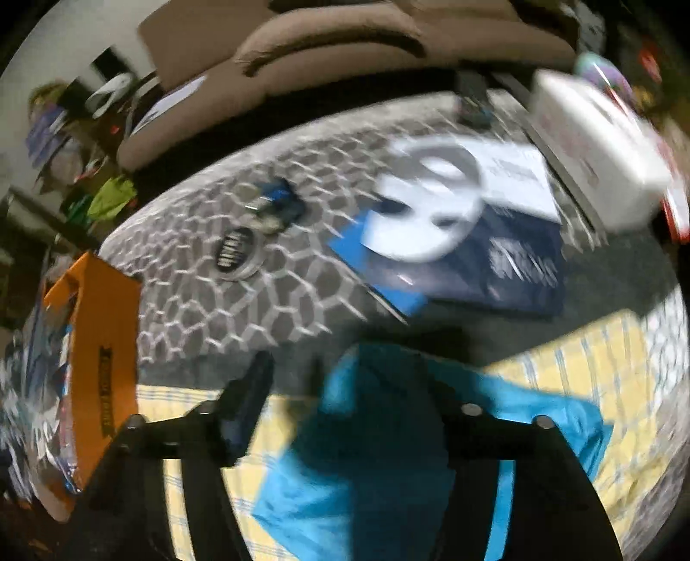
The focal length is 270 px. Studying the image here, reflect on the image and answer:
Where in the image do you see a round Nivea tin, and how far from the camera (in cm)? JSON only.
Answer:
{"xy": [235, 255], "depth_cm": 24.3}

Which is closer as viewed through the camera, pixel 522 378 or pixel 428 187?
pixel 522 378

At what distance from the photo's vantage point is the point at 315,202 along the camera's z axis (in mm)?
255

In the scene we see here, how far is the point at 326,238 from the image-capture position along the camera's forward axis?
9.21 inches

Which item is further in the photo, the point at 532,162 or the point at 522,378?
the point at 532,162

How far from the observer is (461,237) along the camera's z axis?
0.564 feet

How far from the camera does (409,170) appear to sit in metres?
0.20

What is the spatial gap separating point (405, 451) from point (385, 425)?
22 millimetres

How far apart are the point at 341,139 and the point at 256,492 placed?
1.221ft

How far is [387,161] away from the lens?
0.26m

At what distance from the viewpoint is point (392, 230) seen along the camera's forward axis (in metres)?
0.18

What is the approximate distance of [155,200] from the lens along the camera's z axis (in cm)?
35.7

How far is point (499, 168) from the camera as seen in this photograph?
0.619 ft

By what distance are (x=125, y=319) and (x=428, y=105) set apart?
0.47m

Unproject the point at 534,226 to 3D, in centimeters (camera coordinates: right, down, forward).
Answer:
(15.3, -4.7, 16.2)

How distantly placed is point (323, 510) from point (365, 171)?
0.30 metres

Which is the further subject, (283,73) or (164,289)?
(283,73)

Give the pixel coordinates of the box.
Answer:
(108,345)

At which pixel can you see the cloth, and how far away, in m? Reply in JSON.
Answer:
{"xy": [388, 432], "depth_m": 0.149}

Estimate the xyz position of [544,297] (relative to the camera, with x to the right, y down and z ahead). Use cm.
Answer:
(14.6, 0.8, 14.7)
